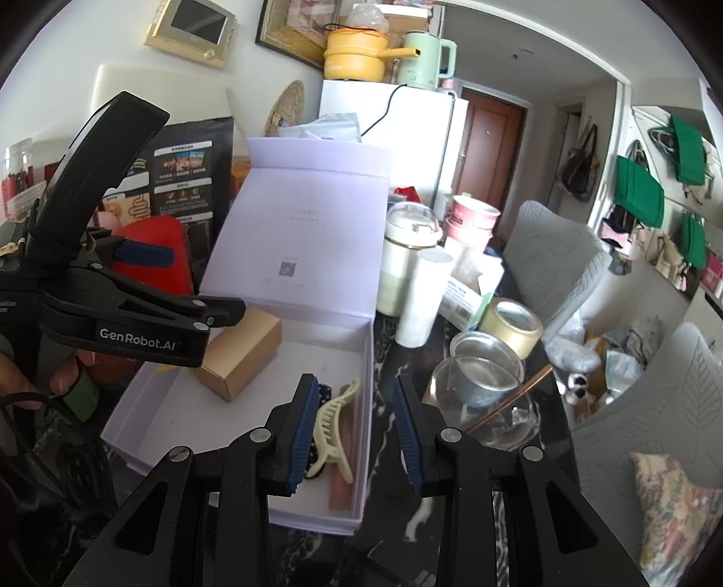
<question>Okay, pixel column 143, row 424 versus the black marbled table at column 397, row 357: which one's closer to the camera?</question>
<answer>pixel column 143, row 424</answer>
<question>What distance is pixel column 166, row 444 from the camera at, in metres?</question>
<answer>~0.201 m</answer>
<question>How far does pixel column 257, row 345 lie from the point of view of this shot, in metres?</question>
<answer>~0.266 m</answer>
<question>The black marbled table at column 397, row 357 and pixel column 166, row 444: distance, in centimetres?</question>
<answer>~29.3 cm</answer>
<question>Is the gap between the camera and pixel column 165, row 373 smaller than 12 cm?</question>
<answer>no</answer>
